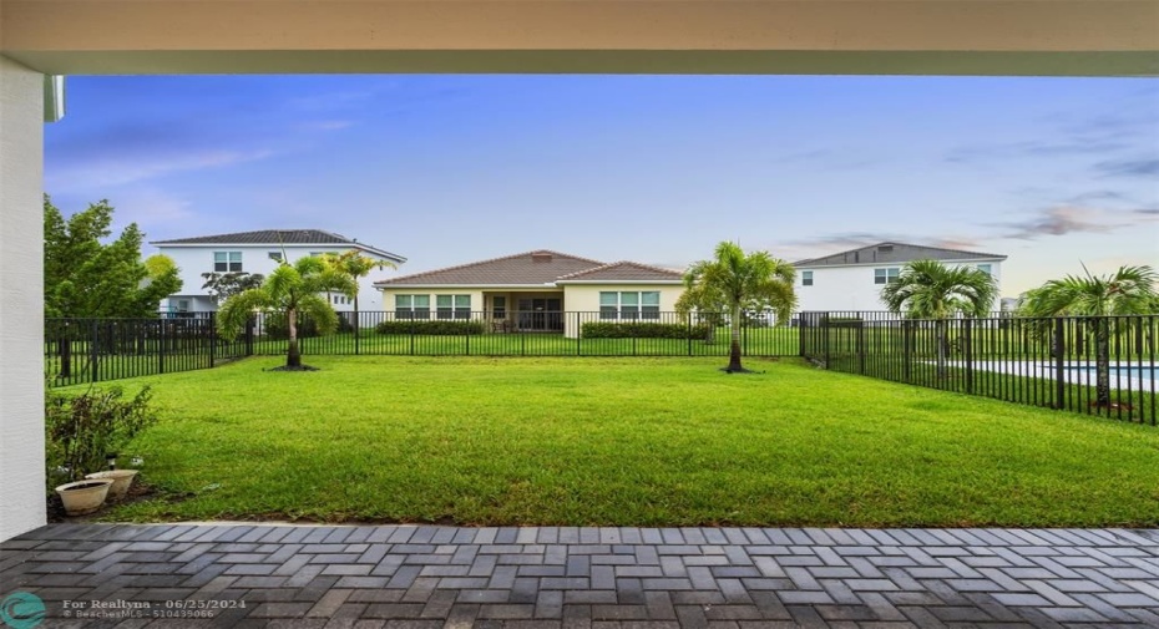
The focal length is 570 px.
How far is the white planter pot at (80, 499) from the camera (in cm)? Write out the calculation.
Edge pixels: (57, 493), (112, 482)
True span ~ 39.1 cm
Span in the image = sqrt((112 - 57)**2 + (493 - 482)**2) = 56 px
Depth = focal length * true span / span in the image = 570 * 39.1 / 56 = 398.0 cm
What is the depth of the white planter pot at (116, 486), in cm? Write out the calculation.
Edge pixels: (86, 477), (135, 476)
True span ~ 36.4 cm
Span in the image = sqrt((135 - 86)**2 + (477 - 476)**2) = 49 px
Depth = focal length * true span / span in the image = 570 * 36.4 / 49 = 423.4 cm
